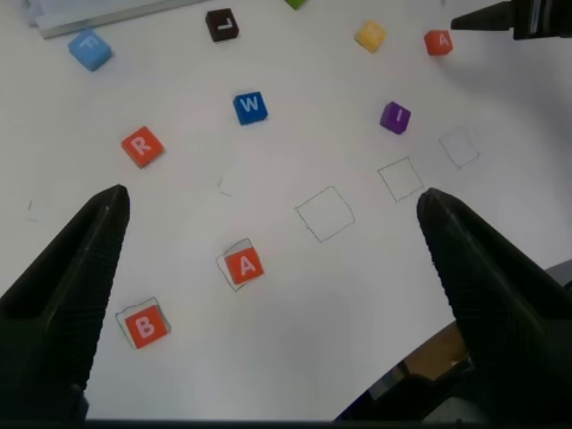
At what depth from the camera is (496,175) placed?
1.835 feet

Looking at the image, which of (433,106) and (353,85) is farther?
(433,106)

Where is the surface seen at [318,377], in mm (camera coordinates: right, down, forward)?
(33, 169, 405)

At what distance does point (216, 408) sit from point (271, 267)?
146 mm

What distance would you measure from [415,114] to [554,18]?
16.3 cm

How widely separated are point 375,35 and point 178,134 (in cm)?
29.3

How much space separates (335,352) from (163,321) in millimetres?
185

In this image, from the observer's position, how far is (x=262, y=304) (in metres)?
0.398

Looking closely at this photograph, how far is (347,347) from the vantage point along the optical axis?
424mm

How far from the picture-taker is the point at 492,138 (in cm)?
57.1

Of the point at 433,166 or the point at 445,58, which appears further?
the point at 445,58

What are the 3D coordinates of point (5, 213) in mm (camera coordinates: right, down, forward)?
(-256, -1, 323)

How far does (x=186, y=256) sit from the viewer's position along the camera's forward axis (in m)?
0.378

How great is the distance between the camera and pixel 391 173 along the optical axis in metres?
0.494

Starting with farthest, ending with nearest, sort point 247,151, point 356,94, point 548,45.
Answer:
point 548,45 > point 356,94 > point 247,151

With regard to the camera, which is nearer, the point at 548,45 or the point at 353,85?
the point at 353,85

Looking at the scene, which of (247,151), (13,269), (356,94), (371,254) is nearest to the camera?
(13,269)

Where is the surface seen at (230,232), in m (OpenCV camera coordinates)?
(-0.059, 0.019, 0.400)

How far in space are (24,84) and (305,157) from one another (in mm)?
304

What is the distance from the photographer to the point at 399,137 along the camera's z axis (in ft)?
1.674

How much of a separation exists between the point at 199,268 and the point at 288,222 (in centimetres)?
11.1

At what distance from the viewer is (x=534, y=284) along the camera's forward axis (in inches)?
3.56

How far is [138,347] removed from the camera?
13.04 inches
